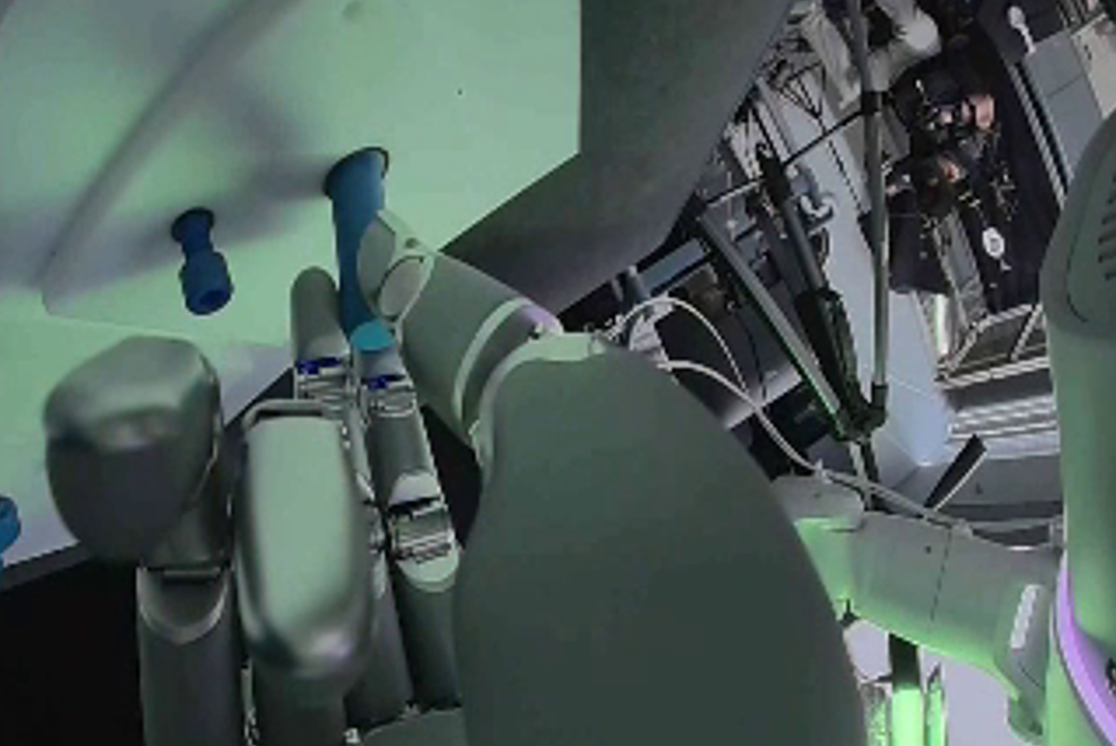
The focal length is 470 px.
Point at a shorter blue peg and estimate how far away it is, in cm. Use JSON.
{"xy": [201, 260], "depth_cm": 10.1}
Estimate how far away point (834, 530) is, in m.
0.384
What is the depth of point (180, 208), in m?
0.099
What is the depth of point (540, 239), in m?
0.312
